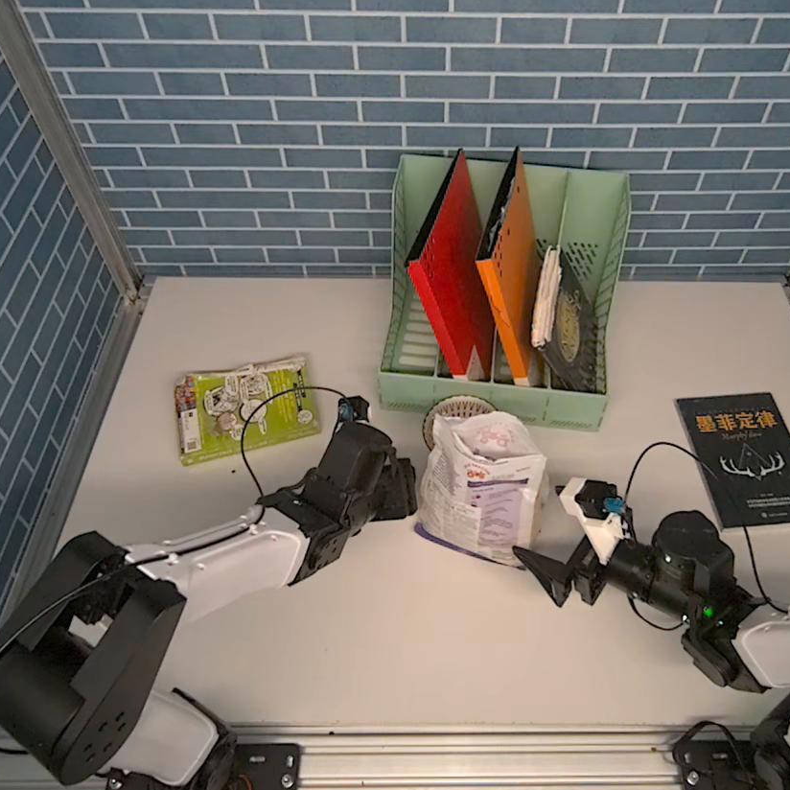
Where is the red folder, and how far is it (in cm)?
(450, 280), 86.4 cm
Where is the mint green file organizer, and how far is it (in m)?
(586, 209), 1.050 m
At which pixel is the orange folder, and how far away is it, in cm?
(512, 275), 93.5 cm
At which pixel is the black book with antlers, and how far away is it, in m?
(754, 475), 0.985 m
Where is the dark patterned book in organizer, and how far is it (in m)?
(573, 360), 0.995 m
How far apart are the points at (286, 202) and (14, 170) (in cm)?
37.7
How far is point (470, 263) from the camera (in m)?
0.83
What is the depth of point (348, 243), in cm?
120.9
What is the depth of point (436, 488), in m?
0.84
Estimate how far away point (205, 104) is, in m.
1.01
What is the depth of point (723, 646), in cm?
65.9
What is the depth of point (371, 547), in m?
0.91
